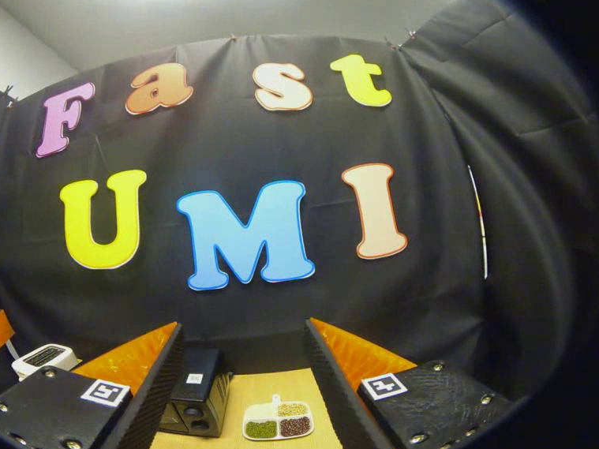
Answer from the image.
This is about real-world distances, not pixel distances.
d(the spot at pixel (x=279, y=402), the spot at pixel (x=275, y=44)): 148.0 cm
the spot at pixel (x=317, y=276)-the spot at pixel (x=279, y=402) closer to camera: the spot at pixel (x=279, y=402)
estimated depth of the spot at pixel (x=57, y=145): 54.3 cm
